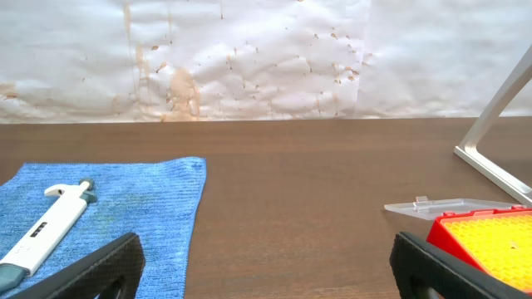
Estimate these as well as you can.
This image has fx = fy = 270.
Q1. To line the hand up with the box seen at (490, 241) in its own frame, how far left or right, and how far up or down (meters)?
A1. The gripper should go 0.206 meters right and 0.111 meters down.

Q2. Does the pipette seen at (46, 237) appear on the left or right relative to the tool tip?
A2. Left, judging by the image.

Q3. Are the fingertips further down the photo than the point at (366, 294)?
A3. Nope.

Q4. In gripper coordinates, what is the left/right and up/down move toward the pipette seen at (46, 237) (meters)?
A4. Move 0.242 meters left and 0.140 meters down.

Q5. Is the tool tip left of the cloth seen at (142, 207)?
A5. Nope

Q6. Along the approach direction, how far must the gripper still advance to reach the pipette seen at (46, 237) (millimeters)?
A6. 131 millimeters.

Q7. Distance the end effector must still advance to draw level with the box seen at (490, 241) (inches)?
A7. 5.0 inches or so.

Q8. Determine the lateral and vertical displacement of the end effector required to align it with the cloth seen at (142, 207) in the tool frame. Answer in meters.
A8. Shift 0.171 meters left and 0.154 meters down.

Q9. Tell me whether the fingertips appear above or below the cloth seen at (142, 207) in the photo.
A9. In the photo, the fingertips are below the cloth seen at (142, 207).

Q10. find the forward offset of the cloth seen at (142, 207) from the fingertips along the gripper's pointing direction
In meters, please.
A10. Roughly 0.206 meters ahead of the tips.

